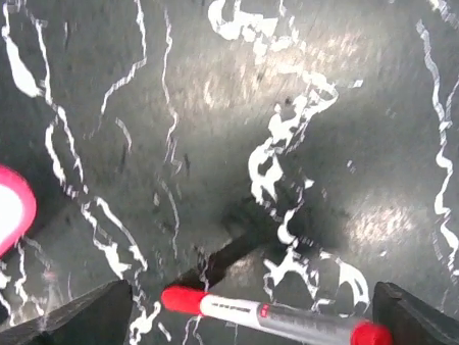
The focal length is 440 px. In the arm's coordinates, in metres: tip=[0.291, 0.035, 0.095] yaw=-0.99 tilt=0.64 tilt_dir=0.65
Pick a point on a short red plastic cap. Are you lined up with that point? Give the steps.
Short red plastic cap: at (371, 344)
Where the gripper would land if lowered vertically: (262, 237)
Offset right in the picture ≈ 0.038 m
Offset up in the picture ≈ -0.007 m
Picture right, in the arm's axes = (cos(yaw), sin(yaw)) = (cos(-0.99), sin(-0.99)) = (0.549, -0.836)
Picture up, in the arm's axes = (-sin(yaw), cos(yaw)) = (0.836, 0.549)
Move = offset right × picture right + offset up × picture up = 0.038 × (0.549, -0.836) + (-0.007) × (0.836, 0.549) = (0.015, -0.036) m
Goal = tip + move = (0.291, 0.035) + (0.015, -0.036) = (0.306, -0.001) m
Length of the move = √(0.015² + (-0.036)²) = 0.039 m
Lined up (within 0.02 m)? 0.039 ≥ 0.02, so no
